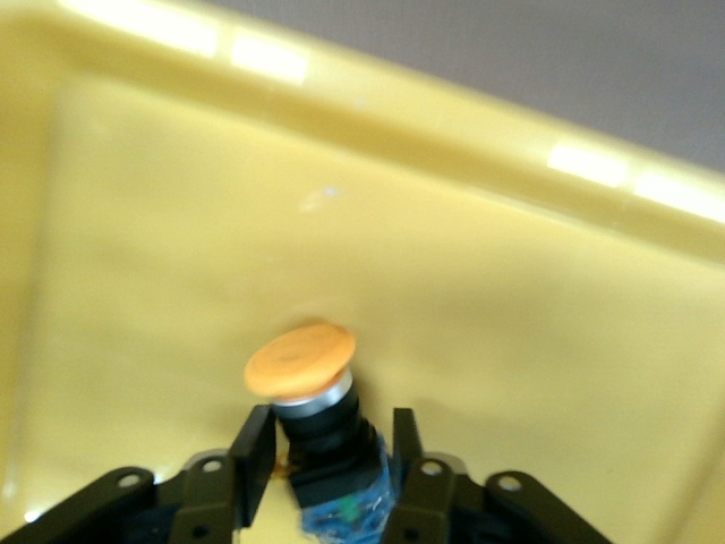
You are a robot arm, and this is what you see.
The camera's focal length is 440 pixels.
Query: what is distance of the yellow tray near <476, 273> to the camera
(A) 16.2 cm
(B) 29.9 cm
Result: A
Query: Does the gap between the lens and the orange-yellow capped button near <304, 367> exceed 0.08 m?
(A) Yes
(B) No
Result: A
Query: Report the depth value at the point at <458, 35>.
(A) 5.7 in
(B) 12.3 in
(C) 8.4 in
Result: A
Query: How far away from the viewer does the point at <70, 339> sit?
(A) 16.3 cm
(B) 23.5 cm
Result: A
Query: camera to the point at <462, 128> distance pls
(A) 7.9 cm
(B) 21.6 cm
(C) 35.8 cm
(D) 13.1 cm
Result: D
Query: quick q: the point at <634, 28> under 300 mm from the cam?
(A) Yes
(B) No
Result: A
